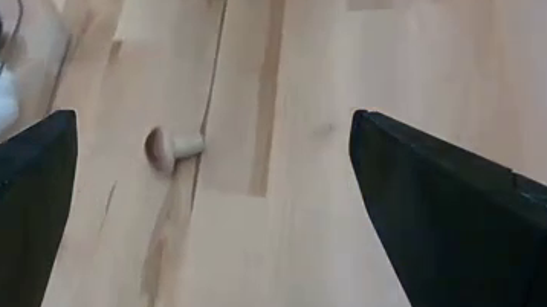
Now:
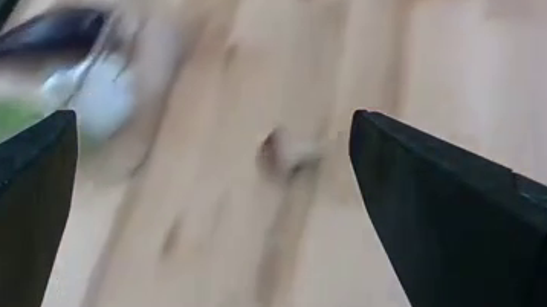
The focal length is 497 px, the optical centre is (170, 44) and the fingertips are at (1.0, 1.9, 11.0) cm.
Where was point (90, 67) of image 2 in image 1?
out of view
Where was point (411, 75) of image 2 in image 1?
[285, 66]
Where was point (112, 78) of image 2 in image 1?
out of view
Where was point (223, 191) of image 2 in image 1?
[110, 188]
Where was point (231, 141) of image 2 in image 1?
[117, 138]
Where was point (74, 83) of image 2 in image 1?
out of view
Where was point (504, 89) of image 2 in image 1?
[366, 76]
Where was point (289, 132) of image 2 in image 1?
[171, 126]
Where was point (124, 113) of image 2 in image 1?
[5, 117]
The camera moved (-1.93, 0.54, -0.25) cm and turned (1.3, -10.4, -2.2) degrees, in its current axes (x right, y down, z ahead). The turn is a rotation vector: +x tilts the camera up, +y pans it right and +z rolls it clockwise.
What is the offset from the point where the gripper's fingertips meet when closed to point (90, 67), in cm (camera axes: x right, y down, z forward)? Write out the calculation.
Match in image 1: out of view, so can't triangulate
Depth by eye ≈ 37.0 cm
Right of the camera = (x − centre x) × depth / focal length = (90 − 170) × 37.0 / 497 = -6.0 cm
Down from the camera = (y − centre y) × depth / focal length = (67 − 44) × 37.0 / 497 = 1.7 cm
Offset = (right, down, depth) − fingertips = (-6.0, 1.7, 37.0) − (1.0, 1.9, 11.0) = (-7.0, -0.2, 26.0) cm
Would closing now pinch that exact spot? no
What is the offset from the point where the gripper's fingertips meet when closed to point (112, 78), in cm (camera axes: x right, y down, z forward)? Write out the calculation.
Match in image 1: out of view, so can't triangulate
Depth by eye ≈ 36.9 cm
Right of the camera = (x − centre x) × depth / focal length = (112 − 170) × 36.9 / 497 = -4.3 cm
Down from the camera = (y − centre y) × depth / focal length = (78 − 44) × 36.9 / 497 = 2.5 cm
Offset = (right, down, depth) − fingertips = (-4.3, 2.5, 36.9) − (1.0, 1.9, 11.0) = (-5.3, 0.6, 25.9) cm
Would closing now pinch that exact spot? no
